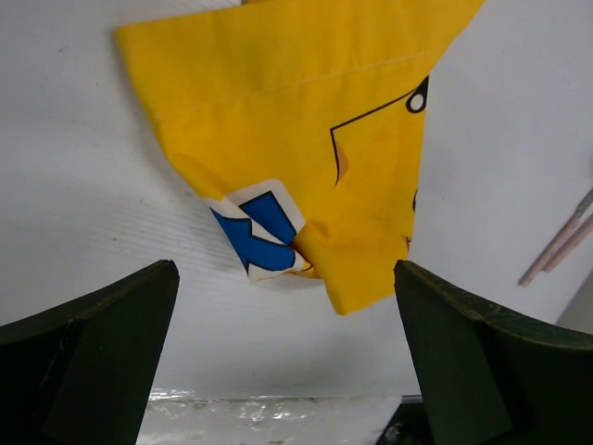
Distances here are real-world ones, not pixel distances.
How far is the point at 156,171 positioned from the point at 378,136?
14.9 cm

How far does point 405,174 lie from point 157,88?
188 millimetres

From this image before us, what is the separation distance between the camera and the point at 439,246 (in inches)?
14.50

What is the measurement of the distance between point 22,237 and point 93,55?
10.3cm

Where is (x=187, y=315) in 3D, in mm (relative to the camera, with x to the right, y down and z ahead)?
(-81, 64, 262)

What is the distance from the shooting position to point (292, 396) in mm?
356

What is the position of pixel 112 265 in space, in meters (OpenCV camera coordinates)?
(-0.115, 0.023, 0.222)

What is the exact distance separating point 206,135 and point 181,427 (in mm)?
246

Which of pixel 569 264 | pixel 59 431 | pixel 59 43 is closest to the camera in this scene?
pixel 59 431

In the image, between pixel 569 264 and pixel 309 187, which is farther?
pixel 569 264

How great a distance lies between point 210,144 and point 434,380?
0.529 ft

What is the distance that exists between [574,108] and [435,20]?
0.852ft

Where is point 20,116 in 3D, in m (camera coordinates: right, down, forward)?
(-0.134, -0.053, 0.172)

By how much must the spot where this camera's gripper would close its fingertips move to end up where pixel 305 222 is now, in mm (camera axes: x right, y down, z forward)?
(10, -19, 93)

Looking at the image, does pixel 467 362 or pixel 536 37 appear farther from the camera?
pixel 536 37

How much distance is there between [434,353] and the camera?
0.109 meters

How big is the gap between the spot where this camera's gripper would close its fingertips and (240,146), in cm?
9.3

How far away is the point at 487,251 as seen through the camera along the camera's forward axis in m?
0.415

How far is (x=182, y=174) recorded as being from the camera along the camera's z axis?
0.648 feet

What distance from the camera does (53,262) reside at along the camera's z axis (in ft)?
0.674

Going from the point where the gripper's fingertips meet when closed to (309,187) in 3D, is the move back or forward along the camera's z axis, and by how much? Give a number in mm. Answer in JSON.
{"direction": "forward", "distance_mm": 79}

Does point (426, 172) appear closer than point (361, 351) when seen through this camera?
Yes

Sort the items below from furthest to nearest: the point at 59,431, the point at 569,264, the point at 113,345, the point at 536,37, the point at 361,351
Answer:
1. the point at 569,264
2. the point at 361,351
3. the point at 536,37
4. the point at 113,345
5. the point at 59,431

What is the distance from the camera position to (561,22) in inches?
12.41

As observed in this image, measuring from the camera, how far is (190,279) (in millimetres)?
252

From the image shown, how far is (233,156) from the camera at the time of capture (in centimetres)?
21.2

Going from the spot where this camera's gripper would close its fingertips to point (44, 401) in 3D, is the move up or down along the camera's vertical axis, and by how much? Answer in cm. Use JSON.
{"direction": "down", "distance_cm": 1.9}
